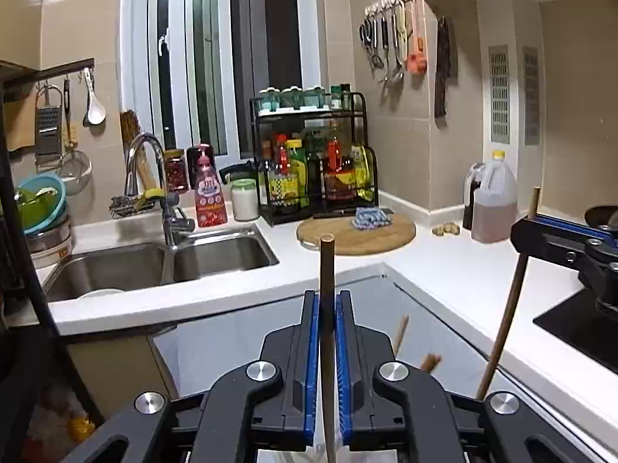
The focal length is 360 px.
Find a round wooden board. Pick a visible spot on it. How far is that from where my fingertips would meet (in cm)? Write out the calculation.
Where the fingertips would meet: pixel (328, 304), depth ≈ 13.1 cm
Round wooden board: pixel (351, 240), depth ≈ 96.3 cm
Forward = object depth - fingertip depth = 96.3 - 13.1 = 83.2 cm
Right of the fingertips ≈ 6.2 cm
Down from the fingertips ≈ 4.5 cm
Distance = √(forward² + right² + down²) = √(83.2² + 6.2² + 4.5²) = 83.6 cm
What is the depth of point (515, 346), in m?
0.503
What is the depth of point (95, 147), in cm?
104.2
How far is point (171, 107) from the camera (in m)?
1.223
